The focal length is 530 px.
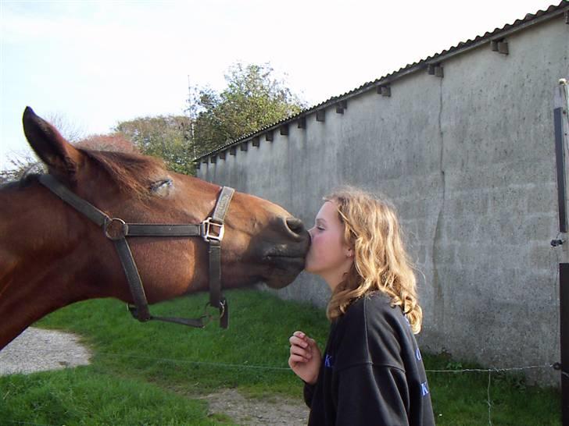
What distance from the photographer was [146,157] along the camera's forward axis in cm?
222

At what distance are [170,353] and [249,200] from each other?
578 cm

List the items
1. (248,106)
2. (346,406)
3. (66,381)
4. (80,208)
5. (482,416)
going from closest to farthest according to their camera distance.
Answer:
(346,406)
(80,208)
(482,416)
(66,381)
(248,106)

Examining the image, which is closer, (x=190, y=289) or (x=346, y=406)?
(x=346, y=406)

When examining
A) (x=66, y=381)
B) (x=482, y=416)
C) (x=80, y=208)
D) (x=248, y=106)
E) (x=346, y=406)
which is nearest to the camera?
(x=346, y=406)

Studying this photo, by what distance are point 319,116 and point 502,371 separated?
19.4 ft

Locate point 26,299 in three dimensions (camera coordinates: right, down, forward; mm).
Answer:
(-1003, 338, 2062)

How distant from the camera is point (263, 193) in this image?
12859 mm

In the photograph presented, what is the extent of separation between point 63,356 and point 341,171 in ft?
17.9

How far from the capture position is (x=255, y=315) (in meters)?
9.51

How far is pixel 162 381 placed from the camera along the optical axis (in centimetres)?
655

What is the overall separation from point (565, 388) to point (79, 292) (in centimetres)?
319

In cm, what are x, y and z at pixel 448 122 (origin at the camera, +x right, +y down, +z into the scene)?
(212, -118, 687)

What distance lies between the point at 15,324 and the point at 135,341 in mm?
6612

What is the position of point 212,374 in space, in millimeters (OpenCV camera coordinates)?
(-917, 2056, 6734)

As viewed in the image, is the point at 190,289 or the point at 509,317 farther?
the point at 509,317

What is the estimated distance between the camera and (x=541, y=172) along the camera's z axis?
18.0 ft

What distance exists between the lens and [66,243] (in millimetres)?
2045

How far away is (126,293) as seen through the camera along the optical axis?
2.15 m

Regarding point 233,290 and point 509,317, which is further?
point 509,317

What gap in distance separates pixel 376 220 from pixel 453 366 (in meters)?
5.18

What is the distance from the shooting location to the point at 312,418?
1.64 metres

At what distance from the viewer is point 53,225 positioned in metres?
2.03
